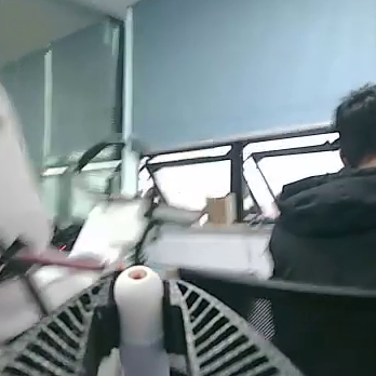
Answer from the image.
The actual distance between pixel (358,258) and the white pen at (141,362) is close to 0.76 meters.
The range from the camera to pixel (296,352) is 0.70 meters.
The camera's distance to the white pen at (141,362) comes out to 0.13 meters.
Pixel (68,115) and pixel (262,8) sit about 1.51 meters from each other.
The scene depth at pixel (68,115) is 3.42 meters.
